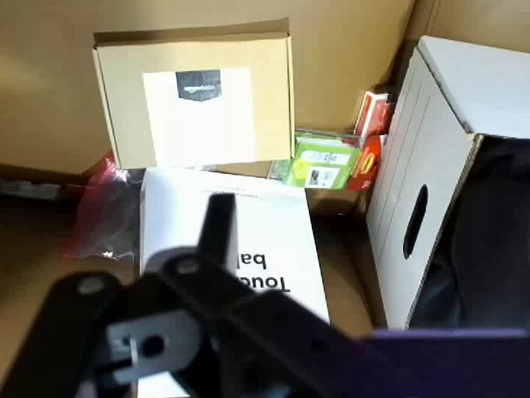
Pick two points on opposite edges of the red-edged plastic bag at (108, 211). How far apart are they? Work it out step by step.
Actual span ≈ 8.9 cm
Endpoints: (79, 202), (138, 221)
Span in pixels = √((138 - 79)² + (221 - 202)²) = 62 px
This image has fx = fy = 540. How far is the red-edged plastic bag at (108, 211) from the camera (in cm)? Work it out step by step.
Distance from the camera = focal length × actual span / span in pixels = 540 × 8.9 / 62 = 77.5 cm
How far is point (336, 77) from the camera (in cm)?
74.3
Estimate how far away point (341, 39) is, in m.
0.721
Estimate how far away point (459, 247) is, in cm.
53.3
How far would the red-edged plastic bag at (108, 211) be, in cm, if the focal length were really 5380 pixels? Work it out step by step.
Distance from the camera = focal length × actual span / span in pixels = 5380 × 8.9 / 62 = 772.3 cm
